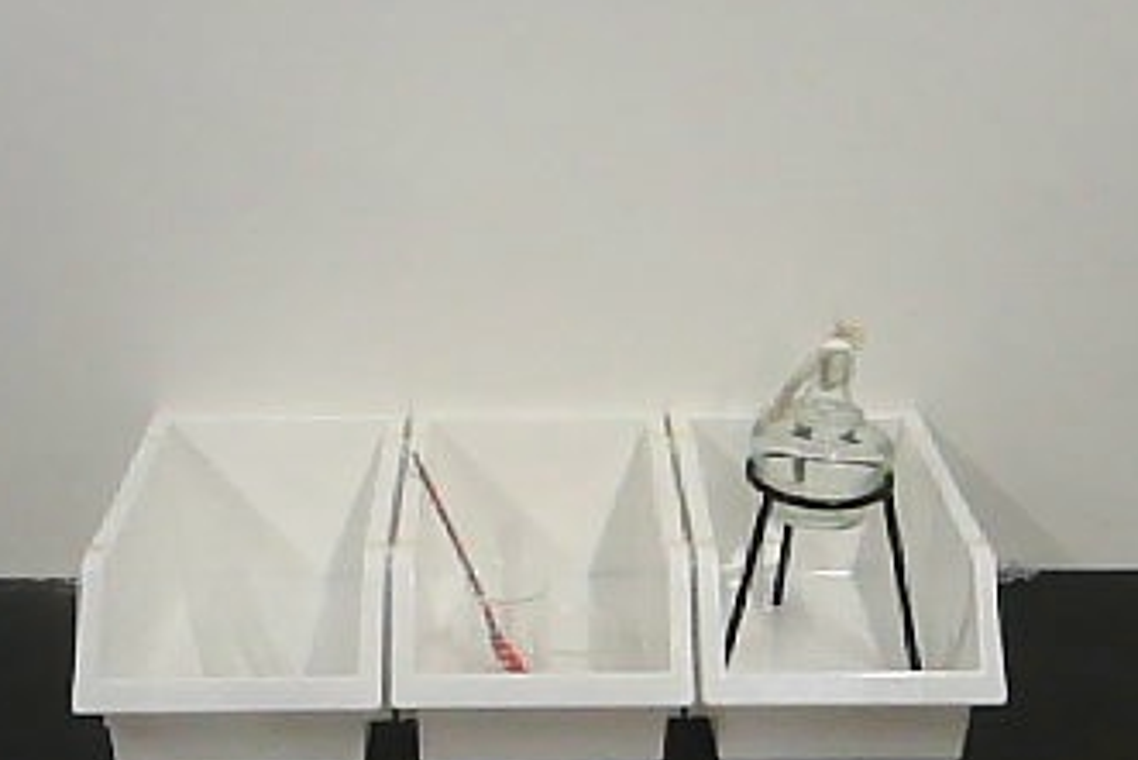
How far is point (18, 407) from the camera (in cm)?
102.7
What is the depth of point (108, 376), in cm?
101.7
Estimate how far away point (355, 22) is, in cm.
94.0
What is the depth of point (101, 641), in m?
0.86
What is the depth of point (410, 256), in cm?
99.6
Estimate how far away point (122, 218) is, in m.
0.98
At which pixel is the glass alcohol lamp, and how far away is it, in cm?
(819, 459), 93.7 cm
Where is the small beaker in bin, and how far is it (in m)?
(476, 648), 0.987 m
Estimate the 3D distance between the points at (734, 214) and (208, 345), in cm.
32.3
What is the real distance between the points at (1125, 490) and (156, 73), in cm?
64.1
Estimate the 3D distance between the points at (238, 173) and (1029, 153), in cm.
45.5
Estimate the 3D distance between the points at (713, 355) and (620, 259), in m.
0.08
